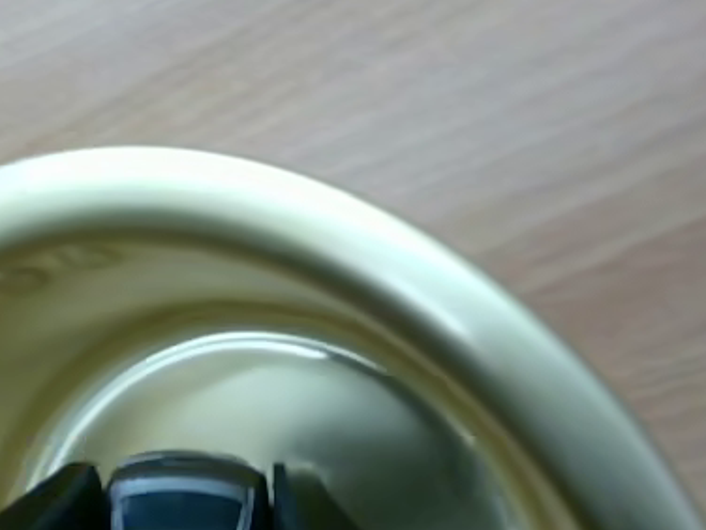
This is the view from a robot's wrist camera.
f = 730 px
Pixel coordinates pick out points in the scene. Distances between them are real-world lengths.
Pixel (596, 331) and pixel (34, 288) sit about 4 inches from each other.
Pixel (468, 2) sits 6 inches from the camera.
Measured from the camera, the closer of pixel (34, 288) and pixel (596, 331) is pixel (34, 288).
